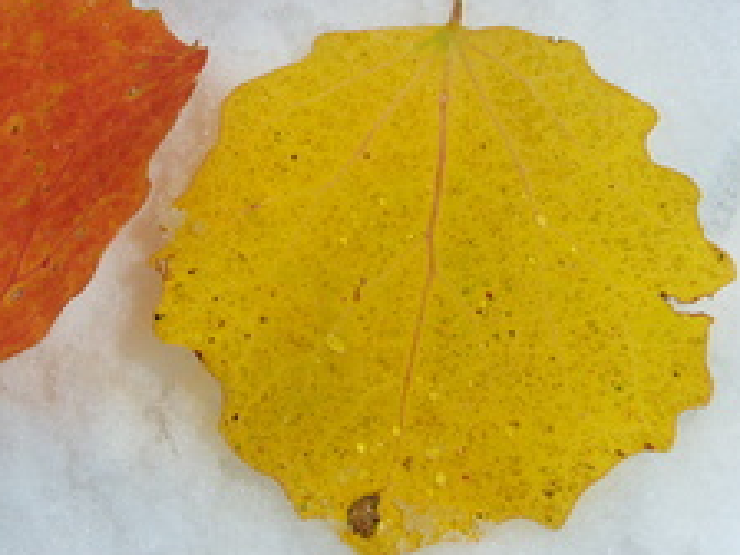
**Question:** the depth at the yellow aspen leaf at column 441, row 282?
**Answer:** 20.3 cm.

